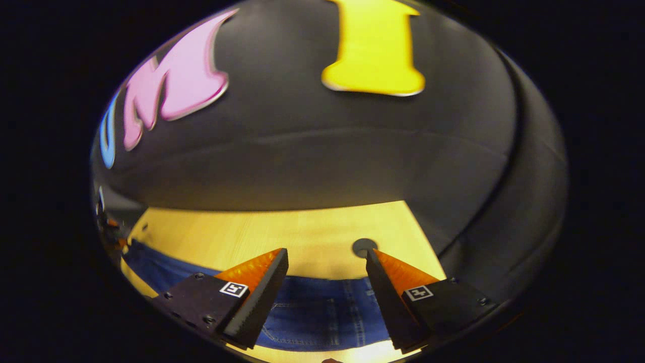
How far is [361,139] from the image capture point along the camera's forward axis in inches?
9.62

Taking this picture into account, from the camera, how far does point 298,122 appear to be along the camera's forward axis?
0.703 ft

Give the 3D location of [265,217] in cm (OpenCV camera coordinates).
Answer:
(-14.0, 8.8, 36.8)

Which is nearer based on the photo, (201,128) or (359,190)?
(201,128)

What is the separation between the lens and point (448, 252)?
39.9 centimetres

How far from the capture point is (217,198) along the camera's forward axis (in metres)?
0.330

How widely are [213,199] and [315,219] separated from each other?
26.1cm

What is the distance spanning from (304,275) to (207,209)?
0.341 meters

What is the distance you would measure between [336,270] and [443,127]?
36.0 cm

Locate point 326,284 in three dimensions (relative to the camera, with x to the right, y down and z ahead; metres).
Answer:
(0.005, 0.183, 0.218)

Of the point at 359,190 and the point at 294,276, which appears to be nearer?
the point at 294,276

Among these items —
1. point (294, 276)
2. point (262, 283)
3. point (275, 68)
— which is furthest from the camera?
point (294, 276)

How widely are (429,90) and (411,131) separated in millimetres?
93

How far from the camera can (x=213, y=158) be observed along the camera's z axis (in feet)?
0.794

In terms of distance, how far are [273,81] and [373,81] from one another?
0.134 meters

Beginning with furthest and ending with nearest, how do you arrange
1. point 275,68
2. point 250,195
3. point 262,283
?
point 250,195, point 275,68, point 262,283

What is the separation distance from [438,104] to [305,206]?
369 mm

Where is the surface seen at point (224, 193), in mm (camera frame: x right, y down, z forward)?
(-224, 22, 318)

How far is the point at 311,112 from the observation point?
0.204m

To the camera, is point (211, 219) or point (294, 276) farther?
point (211, 219)

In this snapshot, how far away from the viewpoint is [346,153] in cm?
26.3

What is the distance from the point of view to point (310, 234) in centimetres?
32.0

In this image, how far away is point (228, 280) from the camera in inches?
2.86
